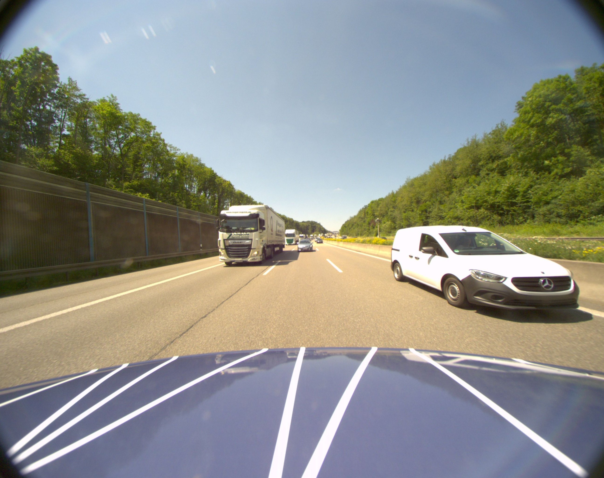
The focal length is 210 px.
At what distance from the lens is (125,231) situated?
13776 mm

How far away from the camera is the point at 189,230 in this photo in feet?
69.6

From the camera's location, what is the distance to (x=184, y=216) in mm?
20668

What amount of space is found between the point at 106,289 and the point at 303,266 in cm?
858

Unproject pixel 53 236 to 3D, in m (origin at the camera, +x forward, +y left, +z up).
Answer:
(9.82, 11.57, 0.24)

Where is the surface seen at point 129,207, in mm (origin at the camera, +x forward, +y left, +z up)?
(14302, 11725, 2265)

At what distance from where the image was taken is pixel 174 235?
18.9m

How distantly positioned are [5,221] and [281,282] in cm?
1101

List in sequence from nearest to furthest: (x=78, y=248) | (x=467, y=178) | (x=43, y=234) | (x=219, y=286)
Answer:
(x=219, y=286)
(x=43, y=234)
(x=78, y=248)
(x=467, y=178)

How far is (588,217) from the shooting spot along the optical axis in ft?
80.2

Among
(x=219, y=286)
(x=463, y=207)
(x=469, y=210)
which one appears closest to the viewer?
(x=219, y=286)

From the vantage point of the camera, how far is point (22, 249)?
28.6ft

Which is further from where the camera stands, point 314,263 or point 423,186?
point 423,186

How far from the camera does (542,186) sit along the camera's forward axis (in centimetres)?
2968

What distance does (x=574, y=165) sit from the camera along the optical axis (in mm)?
29525

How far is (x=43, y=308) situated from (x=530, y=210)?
49.9m

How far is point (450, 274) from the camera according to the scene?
4.96 m

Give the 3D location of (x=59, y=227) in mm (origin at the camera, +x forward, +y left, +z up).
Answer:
(10072, 11572, 673)

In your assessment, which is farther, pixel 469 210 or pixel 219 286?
pixel 469 210

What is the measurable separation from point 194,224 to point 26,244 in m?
13.6

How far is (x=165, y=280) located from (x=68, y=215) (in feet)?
21.0

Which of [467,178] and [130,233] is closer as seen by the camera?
[130,233]

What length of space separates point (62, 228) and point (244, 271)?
8808 millimetres
